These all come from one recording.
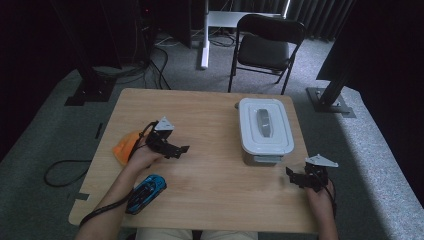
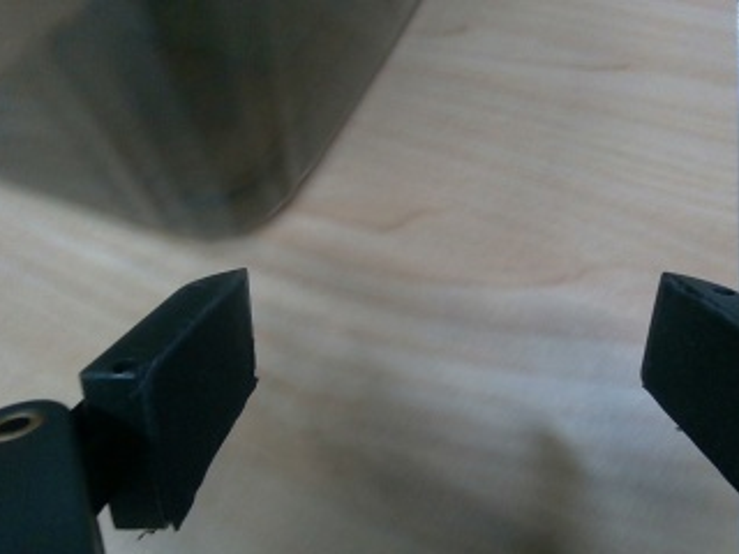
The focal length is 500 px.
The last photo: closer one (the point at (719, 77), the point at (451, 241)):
the point at (451, 241)
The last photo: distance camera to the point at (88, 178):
144 millimeters
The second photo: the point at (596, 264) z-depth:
141 millimeters
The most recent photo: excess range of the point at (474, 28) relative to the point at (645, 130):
31 millimeters
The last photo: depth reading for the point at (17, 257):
145 millimeters
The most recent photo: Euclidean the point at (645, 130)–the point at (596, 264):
64 millimeters
